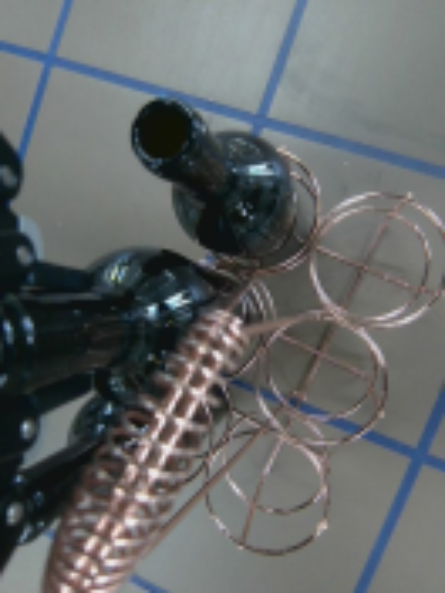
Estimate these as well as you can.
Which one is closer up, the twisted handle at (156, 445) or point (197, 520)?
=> the twisted handle at (156, 445)
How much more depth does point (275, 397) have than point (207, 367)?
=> 25.8 centimetres
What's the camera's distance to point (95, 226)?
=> 44.5 centimetres
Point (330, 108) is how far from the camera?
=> 38.8 centimetres
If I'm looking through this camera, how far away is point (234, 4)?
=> 40.6 centimetres
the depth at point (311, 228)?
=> 39.0 centimetres
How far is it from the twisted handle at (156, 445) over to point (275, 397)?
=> 27.8 centimetres
